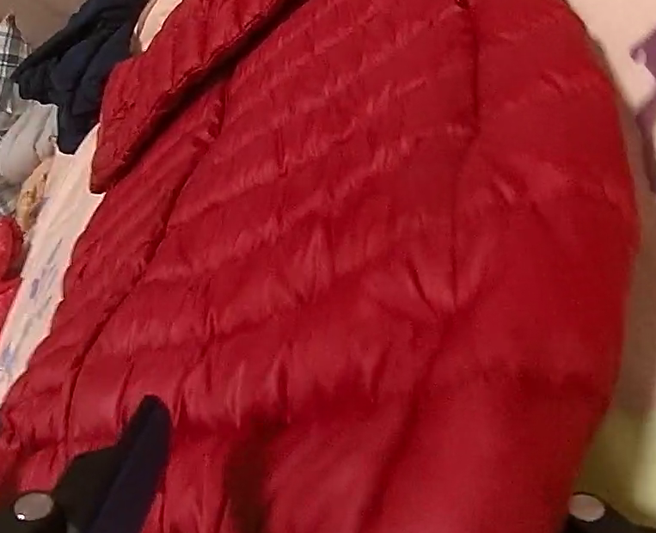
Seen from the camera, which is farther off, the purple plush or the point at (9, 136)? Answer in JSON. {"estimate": null}
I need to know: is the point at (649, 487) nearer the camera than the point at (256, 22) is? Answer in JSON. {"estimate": true}
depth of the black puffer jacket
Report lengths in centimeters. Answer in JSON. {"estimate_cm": null}
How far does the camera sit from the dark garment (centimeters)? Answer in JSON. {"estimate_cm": 75}
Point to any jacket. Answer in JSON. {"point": [348, 169]}
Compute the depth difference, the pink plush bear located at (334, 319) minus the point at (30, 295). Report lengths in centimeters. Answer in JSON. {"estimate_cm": null}
